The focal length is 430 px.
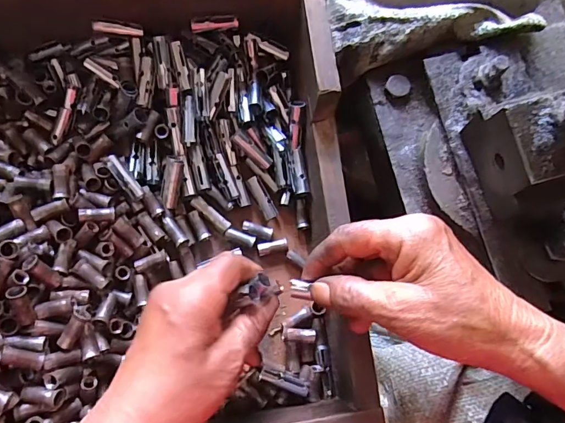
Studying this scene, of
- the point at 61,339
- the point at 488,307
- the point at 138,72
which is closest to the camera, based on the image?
the point at 488,307

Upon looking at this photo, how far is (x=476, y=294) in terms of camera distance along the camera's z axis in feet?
0.73

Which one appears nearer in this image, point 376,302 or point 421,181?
point 376,302

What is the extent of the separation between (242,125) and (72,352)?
20.3cm

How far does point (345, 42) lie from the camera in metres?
0.35

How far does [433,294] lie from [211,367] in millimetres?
123

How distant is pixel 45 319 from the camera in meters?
0.27

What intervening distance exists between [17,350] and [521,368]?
284 mm

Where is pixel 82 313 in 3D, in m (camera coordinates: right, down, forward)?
(-0.133, 0.068, 0.276)

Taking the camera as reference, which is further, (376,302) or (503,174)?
(503,174)

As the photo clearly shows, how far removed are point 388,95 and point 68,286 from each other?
0.28m

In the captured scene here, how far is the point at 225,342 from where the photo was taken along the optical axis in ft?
0.80

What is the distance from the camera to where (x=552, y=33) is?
1.248 feet

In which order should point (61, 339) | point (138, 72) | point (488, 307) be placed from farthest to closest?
point (138, 72)
point (61, 339)
point (488, 307)

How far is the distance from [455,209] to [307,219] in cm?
11.2

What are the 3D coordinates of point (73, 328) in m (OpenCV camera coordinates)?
(-0.136, 0.076, 0.271)

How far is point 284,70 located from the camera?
355 millimetres

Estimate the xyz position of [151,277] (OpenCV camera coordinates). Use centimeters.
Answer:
(-10.1, 5.1, 32.4)

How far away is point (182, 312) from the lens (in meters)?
0.23

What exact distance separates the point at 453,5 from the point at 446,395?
29.4cm

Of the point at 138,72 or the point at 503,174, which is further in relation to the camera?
the point at 138,72

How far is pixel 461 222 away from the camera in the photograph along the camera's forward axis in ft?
1.07

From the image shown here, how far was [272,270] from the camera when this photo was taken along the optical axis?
349mm
